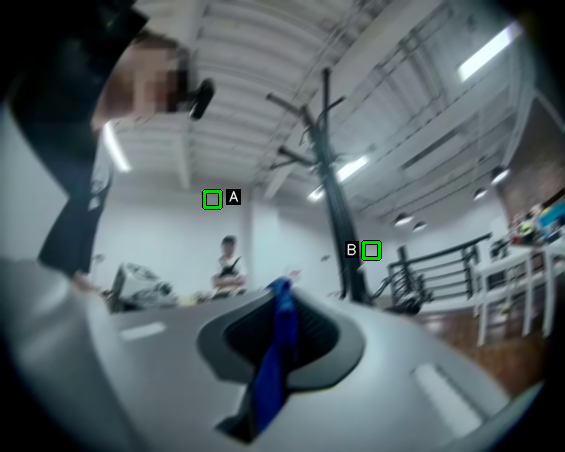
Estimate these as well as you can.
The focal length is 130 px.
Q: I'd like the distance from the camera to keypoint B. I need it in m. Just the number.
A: 4.18
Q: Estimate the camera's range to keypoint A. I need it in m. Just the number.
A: 2.38
